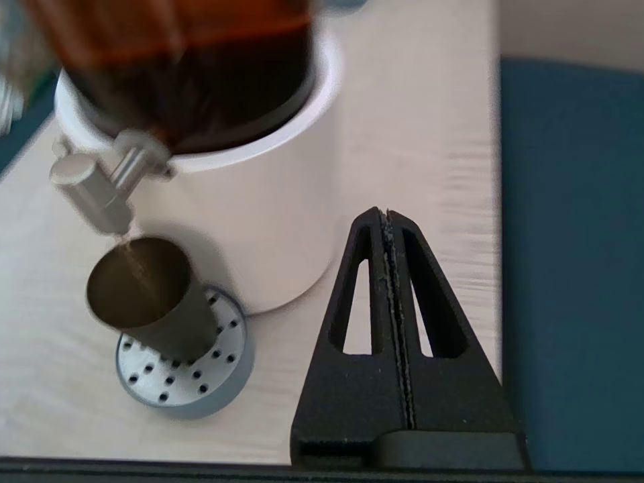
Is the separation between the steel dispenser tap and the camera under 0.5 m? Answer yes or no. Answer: Yes.
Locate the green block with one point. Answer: Not visible.
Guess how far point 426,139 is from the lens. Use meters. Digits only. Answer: 0.596
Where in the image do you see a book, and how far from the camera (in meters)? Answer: Not in frame.
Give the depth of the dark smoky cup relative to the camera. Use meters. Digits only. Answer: 0.357
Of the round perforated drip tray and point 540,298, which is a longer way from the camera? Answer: point 540,298
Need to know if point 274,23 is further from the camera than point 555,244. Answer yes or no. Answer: No.
